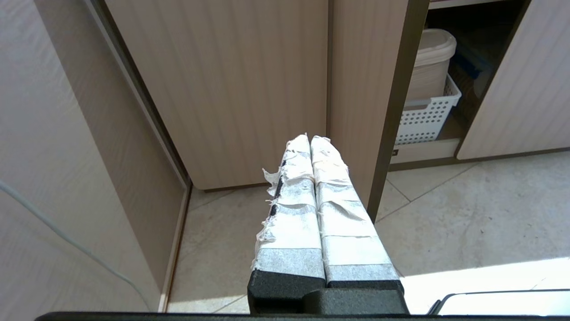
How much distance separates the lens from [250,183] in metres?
0.963

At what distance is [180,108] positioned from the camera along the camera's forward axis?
0.730 meters

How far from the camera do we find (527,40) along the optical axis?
655 mm

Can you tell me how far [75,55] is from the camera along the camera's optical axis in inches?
19.43

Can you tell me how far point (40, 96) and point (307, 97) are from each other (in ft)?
1.744

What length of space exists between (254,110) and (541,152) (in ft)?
3.184

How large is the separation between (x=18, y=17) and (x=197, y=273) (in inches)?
25.94

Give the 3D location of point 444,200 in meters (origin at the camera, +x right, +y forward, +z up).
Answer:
(0.493, 0.883, -0.109)

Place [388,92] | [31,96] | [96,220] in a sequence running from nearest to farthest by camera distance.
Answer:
[388,92]
[31,96]
[96,220]

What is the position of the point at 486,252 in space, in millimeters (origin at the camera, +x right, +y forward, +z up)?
(539, 759, -231)

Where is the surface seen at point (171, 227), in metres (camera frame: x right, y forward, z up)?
(-0.327, 0.837, -0.179)

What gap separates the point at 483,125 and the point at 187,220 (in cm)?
93.9

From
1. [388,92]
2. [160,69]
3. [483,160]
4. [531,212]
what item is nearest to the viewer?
[388,92]

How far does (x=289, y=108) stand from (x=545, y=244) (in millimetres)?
769

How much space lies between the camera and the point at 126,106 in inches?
25.65

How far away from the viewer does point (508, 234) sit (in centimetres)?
78.7

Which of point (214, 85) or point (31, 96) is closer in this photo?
point (31, 96)

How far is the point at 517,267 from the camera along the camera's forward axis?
2.376 ft

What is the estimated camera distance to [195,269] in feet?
2.654

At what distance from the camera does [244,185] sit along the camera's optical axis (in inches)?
39.18

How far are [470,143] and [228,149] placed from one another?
734 mm

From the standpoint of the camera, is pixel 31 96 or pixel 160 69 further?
pixel 160 69

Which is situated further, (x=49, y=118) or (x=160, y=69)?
(x=160, y=69)
